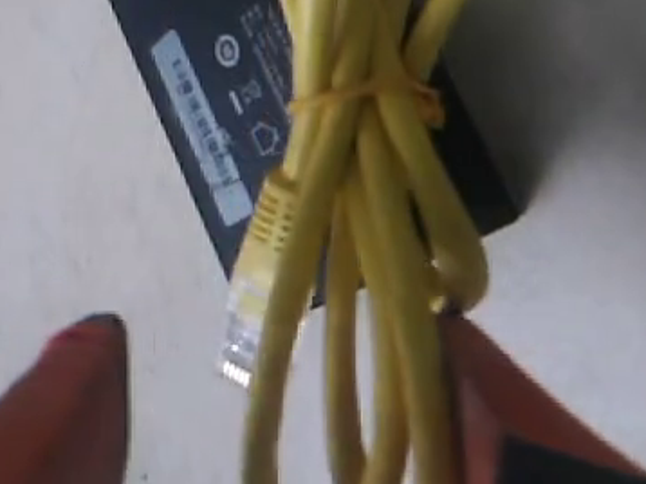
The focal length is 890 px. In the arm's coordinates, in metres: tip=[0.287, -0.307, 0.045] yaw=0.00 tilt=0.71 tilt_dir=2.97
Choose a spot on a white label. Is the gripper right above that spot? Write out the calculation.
White label: at (206, 136)
Going straight down, the gripper lands at: (476, 258)
Offset right in the picture ≈ -0.047 m
Offset up in the picture ≈ 0.019 m
Picture right, in the arm's axes = (cos(yaw), sin(yaw)) = (cos(0.00), sin(0.00)) = (1.000, 0.000)
Picture up, in the arm's axes = (-sin(yaw), cos(yaw)) = (0.000, 1.000)
Move = offset right · picture right + offset up · picture up = -0.047 · (1.000, 0.000) + 0.019 · (0.000, 1.000) = (-0.047, 0.019) m
New position = tip + move = (0.287, -0.307) + (-0.047, 0.019) = (0.240, -0.288) m
Length of the move = √((-0.047)² + 0.019²) = 0.051 m
Lined up (within 0.02 m)? 0.051 ≥ 0.02, so no
